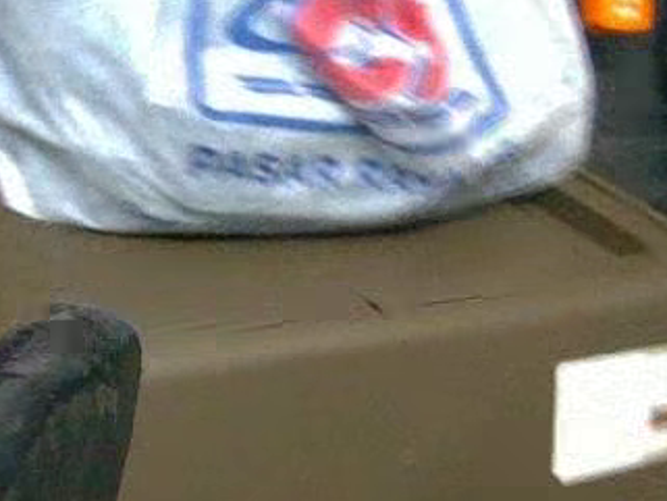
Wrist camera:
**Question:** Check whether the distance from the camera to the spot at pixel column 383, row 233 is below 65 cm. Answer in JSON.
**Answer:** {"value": true}

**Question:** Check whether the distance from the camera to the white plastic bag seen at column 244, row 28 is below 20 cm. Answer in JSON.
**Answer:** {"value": false}

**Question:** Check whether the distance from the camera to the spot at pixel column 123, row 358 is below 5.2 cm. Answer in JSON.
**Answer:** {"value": false}

